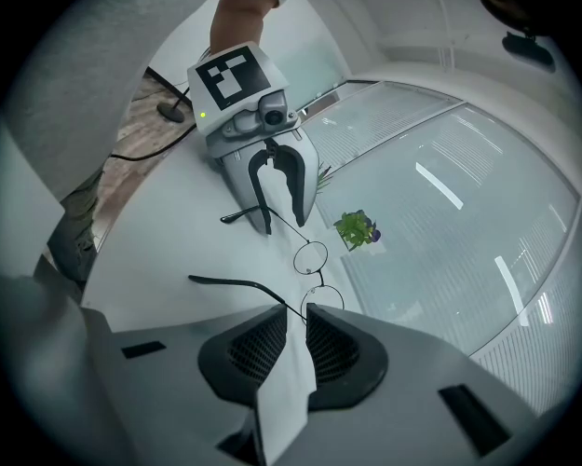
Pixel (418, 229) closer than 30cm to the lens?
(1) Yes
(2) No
2

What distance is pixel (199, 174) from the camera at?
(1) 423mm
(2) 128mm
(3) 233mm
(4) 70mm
2

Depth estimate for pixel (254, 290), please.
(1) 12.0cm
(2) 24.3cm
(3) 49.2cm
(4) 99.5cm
1

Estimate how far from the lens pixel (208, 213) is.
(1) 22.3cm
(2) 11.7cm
2

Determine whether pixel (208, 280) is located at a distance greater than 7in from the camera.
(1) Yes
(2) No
2

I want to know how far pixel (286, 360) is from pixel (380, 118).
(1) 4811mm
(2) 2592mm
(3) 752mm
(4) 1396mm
4

